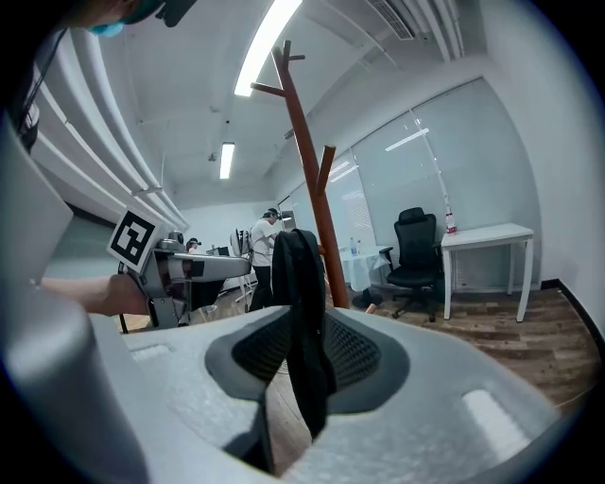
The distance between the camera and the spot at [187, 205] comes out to 330 cm.
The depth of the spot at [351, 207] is 237 cm.
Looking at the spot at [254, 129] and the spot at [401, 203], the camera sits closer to the spot at [401, 203].
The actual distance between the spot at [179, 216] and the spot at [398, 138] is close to 399 cm.
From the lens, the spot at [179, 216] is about 231 cm away.
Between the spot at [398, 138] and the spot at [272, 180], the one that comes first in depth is the spot at [398, 138].
